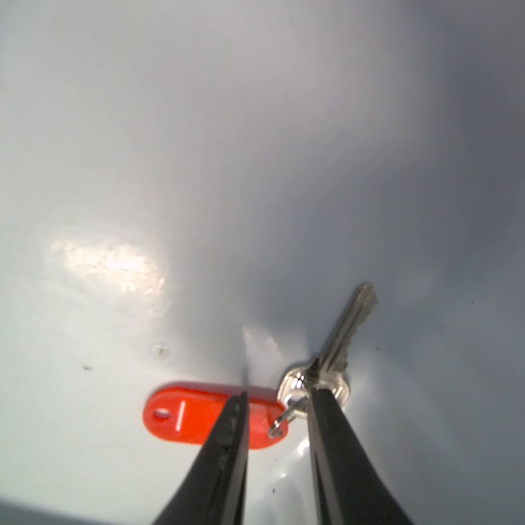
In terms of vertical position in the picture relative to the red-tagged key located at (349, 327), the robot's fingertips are further down.
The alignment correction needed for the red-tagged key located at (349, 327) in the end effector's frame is 2.0 cm right and 2.5 cm up.
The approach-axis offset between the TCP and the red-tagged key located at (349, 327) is 1.4 cm.
